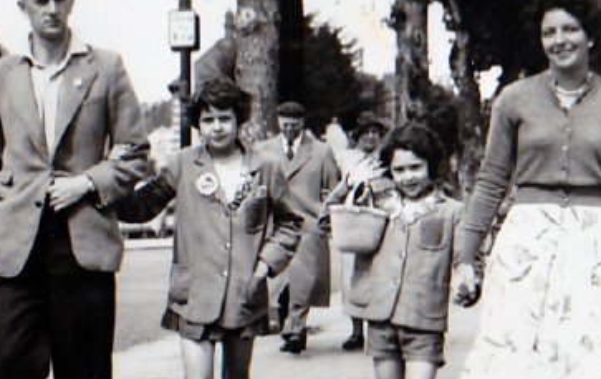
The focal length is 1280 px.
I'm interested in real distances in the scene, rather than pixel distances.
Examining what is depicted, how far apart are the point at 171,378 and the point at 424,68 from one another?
1521cm

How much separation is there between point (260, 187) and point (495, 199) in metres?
0.92

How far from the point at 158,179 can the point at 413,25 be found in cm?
1919

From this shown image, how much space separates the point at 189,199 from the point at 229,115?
1.19 ft

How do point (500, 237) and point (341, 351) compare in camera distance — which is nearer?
point (500, 237)

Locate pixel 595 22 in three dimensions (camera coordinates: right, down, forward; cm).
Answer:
(123, -70, 539)

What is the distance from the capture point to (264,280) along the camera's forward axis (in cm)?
494

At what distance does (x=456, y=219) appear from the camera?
4934 millimetres

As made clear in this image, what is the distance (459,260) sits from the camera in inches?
184

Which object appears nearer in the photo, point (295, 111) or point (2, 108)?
point (2, 108)

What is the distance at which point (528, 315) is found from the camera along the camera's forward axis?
177 inches

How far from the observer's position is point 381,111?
71.9m

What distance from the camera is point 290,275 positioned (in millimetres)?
9639

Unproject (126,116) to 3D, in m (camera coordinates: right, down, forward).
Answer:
(-0.64, -0.27, 4.73)

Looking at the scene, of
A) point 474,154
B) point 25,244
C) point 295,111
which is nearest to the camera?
point 25,244

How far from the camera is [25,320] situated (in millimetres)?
4559

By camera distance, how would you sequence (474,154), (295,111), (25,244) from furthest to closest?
(474,154), (295,111), (25,244)

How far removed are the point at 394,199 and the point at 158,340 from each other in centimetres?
703

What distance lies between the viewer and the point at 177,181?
5024mm

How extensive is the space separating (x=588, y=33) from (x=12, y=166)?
2.15 metres

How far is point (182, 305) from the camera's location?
4905 mm

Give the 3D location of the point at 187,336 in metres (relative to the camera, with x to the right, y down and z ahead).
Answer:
(-0.43, 0.56, 4.87)
